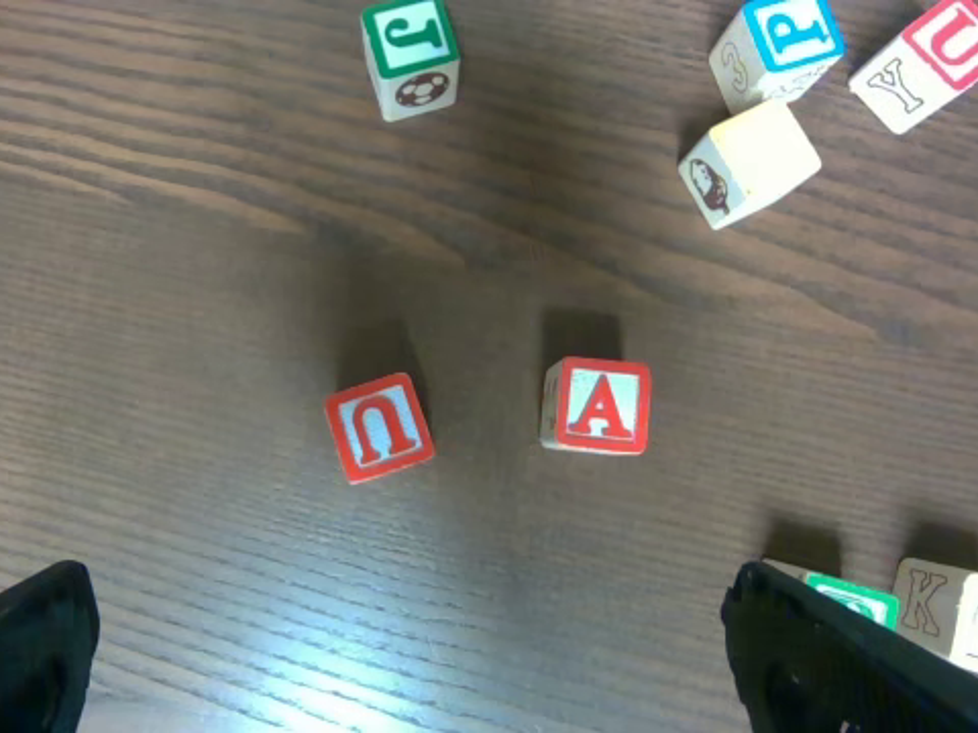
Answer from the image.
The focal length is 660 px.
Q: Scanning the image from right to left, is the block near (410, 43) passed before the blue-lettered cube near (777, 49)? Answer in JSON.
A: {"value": "no"}
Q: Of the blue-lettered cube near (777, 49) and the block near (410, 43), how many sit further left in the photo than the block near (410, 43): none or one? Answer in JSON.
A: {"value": "none"}
